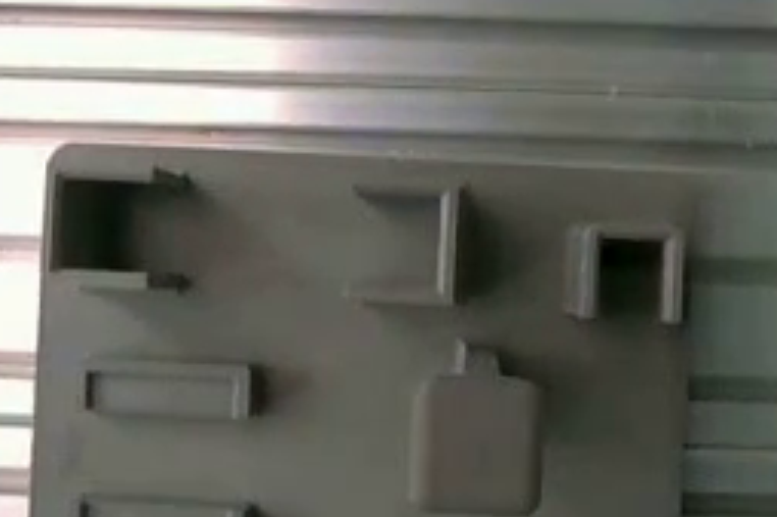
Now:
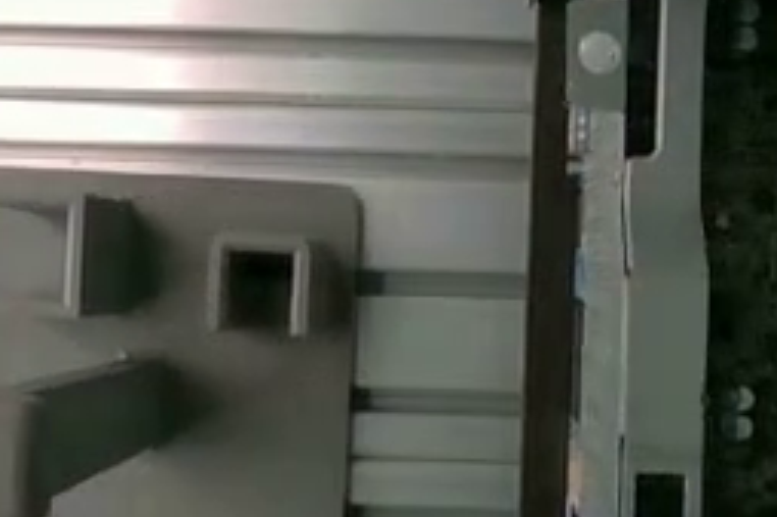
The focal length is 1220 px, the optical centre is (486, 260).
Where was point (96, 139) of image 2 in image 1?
[428, 127]
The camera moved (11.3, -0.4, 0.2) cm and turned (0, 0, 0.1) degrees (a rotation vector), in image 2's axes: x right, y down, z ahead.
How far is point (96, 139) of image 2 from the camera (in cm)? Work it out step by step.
Match in image 1: (428, 127)
Lens distortion: small
Corrected for the turn = (428, 127) rotated by (0, 0, -0.1) degrees = (428, 127)
Shift in x = 428 − 96 = 332 px
Pixels from centre = 428 − 486 = -58 px
Depth = (focal length × move right − pixels from centre × move ahead) / shift = (1220 × 11.3 − (-58) × 0.2) / 332 = (13786 − (-11.6)) / 332 = 13797.6 / 332 = 41.6 cm
